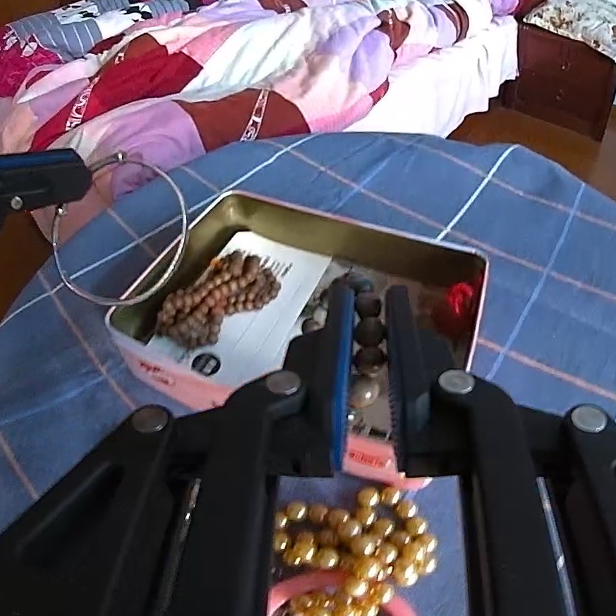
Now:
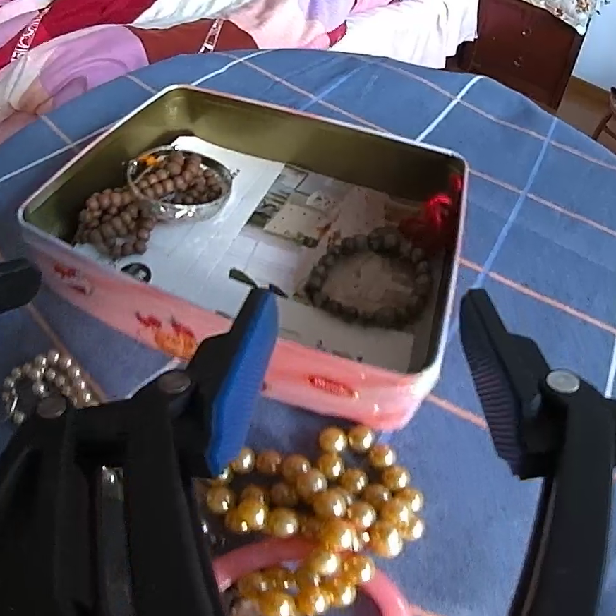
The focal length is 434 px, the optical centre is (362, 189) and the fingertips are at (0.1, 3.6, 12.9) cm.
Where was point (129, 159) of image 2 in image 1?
[195, 257]
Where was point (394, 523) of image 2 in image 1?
[411, 560]
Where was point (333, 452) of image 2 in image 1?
[368, 506]
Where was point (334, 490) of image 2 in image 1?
[367, 535]
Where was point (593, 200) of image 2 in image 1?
[612, 270]
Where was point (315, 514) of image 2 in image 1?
[350, 552]
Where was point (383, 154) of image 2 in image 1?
[414, 250]
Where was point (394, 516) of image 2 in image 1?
[412, 555]
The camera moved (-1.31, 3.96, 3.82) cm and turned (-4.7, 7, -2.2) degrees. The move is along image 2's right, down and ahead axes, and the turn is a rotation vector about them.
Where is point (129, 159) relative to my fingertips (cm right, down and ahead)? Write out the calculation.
Same point in image 1: (195, 257)
Lens distortion: too large to triangulate
Depth by eye ≈ 23.7 cm
Right of the camera ≈ -14.2 cm
Down from the camera ≈ -1.8 cm
Offset = (right, down, depth) − fingertips = (-14.2, -1.8, 23.7) − (0.1, 3.6, 12.9) = (-14.3, -5.4, 10.8) cm
Would the fingertips close on that exact spot? no
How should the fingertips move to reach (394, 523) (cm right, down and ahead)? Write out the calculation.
Same point in image 1: (411, 560)
Lens distortion: too large to triangulate
Depth by eye ≈ 11.3 cm
Right of the camera ≈ 1.1 cm
Down from the camera ≈ 11.2 cm
Offset = (right, down, depth) − fingertips = (1.1, 11.2, 11.3) − (0.1, 3.6, 12.9) = (1.0, 7.6, -1.6) cm
Would the fingertips close on that exact spot? no
